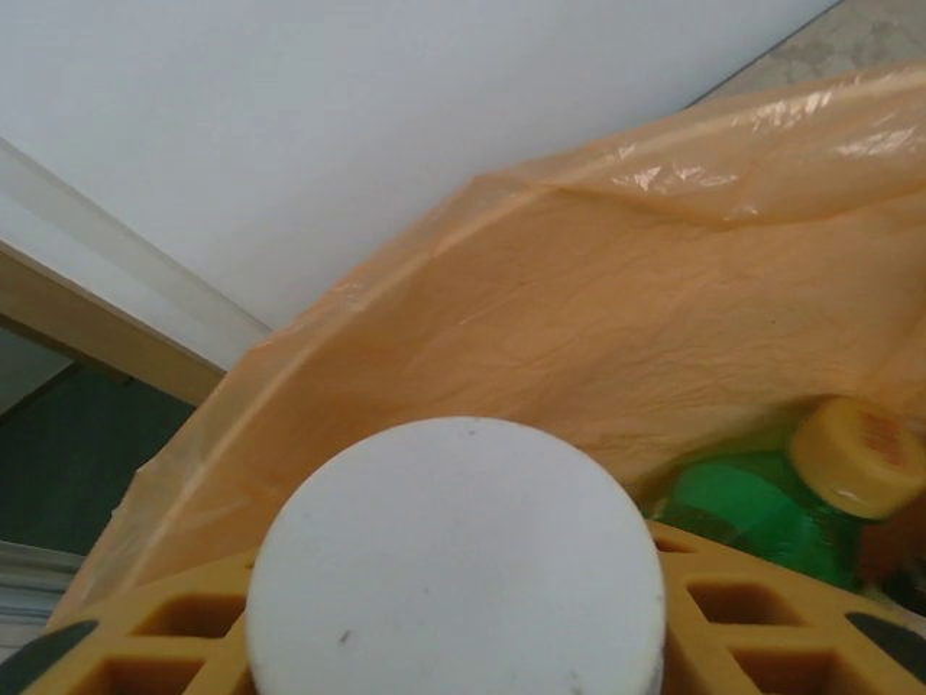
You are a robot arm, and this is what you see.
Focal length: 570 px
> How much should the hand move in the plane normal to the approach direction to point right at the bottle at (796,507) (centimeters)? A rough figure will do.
right: 10 centimeters, down: 4 centimeters
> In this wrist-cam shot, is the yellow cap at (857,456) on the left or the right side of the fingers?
right
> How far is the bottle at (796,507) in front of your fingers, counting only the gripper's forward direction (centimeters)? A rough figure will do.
5 centimeters
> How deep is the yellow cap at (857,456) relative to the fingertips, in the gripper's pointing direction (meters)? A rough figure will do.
0.05 meters
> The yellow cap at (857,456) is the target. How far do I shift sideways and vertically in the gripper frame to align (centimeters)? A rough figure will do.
right: 11 centimeters, down: 2 centimeters
